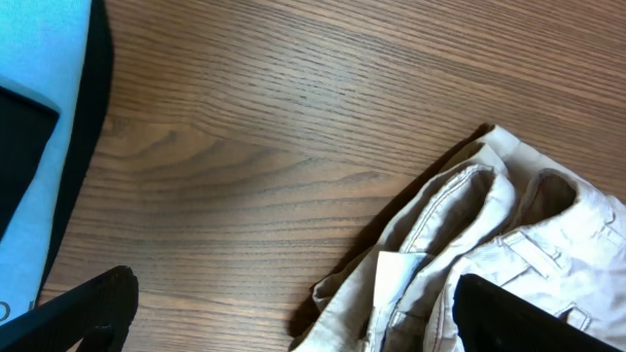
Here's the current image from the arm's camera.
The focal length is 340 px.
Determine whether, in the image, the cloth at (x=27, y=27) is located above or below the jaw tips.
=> Above.
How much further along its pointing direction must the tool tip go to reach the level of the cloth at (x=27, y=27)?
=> 117 mm.
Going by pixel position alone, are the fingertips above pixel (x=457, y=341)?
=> Yes.
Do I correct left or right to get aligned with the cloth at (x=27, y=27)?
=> Left.
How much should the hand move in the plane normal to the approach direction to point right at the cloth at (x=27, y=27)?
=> 141 mm to the left, 62 mm up.
